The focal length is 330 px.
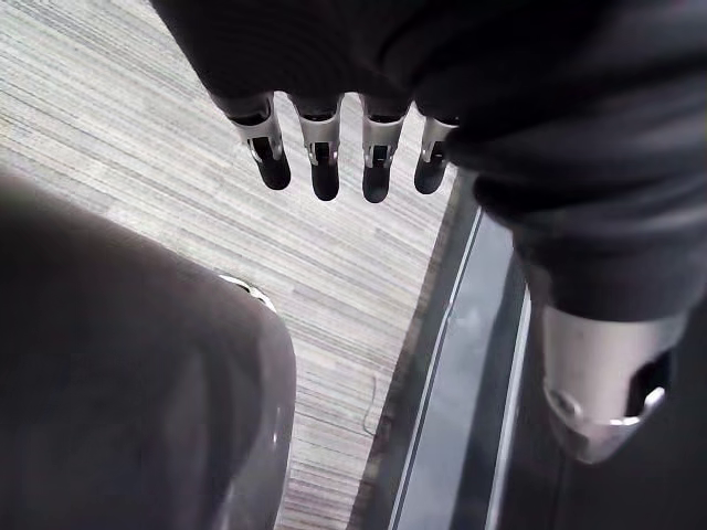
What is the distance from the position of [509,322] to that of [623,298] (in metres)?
0.628

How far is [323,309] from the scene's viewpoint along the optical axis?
0.638 metres

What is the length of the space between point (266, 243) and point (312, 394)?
11.30 inches

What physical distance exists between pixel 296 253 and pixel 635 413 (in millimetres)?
593

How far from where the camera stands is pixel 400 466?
527 mm

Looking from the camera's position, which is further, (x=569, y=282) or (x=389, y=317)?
(x=389, y=317)

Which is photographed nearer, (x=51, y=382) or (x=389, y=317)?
(x=51, y=382)

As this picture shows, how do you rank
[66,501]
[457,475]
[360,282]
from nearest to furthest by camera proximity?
1. [66,501]
2. [457,475]
3. [360,282]

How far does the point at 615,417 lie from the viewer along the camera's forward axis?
78 mm

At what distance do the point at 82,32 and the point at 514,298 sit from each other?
0.879m

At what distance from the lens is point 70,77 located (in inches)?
20.58

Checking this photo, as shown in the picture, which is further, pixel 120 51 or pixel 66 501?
pixel 120 51

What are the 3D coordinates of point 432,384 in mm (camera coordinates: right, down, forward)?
(116, 183, 561)

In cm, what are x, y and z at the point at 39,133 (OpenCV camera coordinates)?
(-48.8, -21.4, 49.9)

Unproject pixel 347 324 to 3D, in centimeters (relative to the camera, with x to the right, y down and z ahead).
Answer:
(-3.1, 9.5, 65.3)

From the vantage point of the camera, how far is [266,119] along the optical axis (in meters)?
0.116

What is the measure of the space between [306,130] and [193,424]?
125 mm

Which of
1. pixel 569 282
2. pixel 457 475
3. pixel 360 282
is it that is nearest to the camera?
pixel 569 282

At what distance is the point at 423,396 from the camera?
1.811 feet

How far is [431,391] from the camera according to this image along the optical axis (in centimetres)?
55.7

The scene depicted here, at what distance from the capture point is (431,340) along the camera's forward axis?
616mm

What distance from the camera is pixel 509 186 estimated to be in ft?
0.215

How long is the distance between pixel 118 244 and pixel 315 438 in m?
0.557
